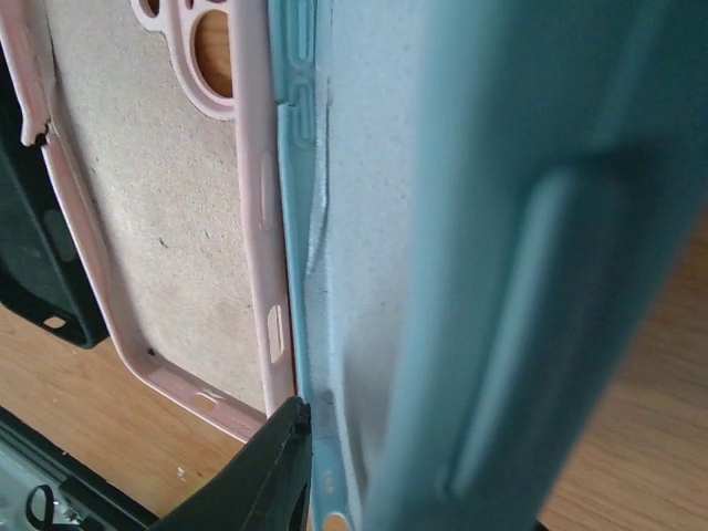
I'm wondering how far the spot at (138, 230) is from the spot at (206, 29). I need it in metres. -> About 0.067 m
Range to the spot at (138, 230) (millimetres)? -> About 129 mm
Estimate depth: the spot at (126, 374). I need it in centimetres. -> About 20.1 cm
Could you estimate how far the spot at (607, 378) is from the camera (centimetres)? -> About 8.4 cm
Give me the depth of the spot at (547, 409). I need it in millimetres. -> About 91 mm
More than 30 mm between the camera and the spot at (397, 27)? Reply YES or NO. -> YES
